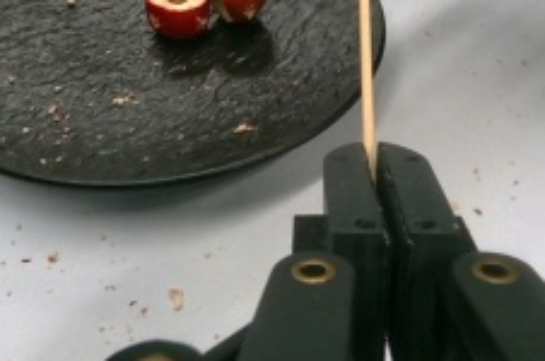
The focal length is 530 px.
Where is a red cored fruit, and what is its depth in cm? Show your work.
Location: (179, 10)
Edge pixels: (148, 10), (211, 10)
Size in pixels = 211 - 148 = 63 px
Actual size ≈ 2.8 cm
Distance from the camera = focal length * actual size / size in pixels = 530 * 2.8 / 63 = 23.6 cm
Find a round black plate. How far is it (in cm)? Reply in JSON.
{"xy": [44, 83], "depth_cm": 21.7}
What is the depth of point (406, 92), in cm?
24.6
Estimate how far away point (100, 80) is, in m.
0.223
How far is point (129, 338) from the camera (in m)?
0.162
